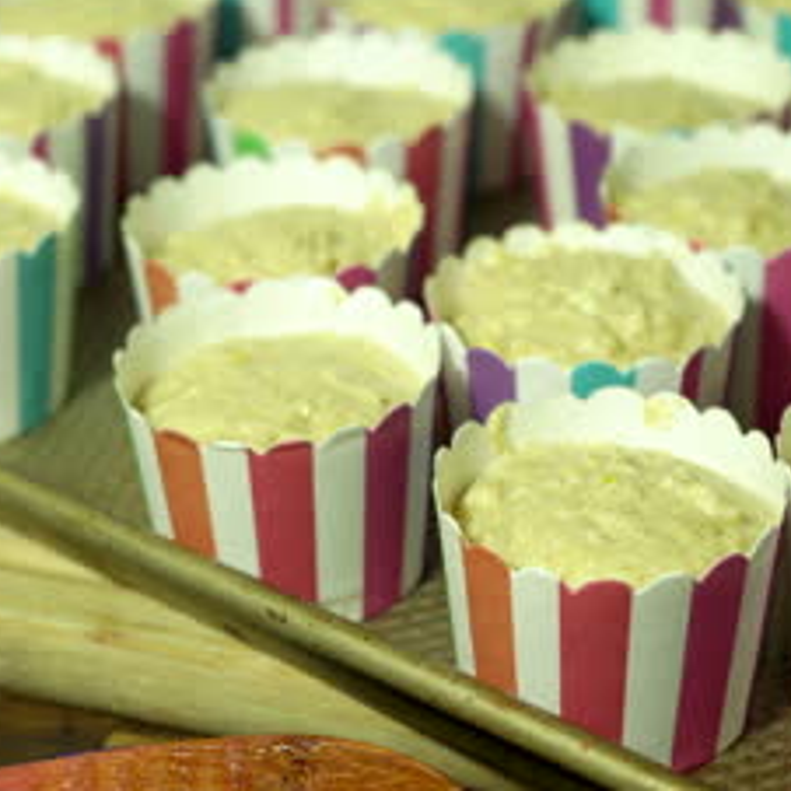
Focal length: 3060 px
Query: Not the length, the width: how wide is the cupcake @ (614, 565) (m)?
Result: It measures about 0.069 m.
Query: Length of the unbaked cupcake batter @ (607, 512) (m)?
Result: Estimated 0.059 m.
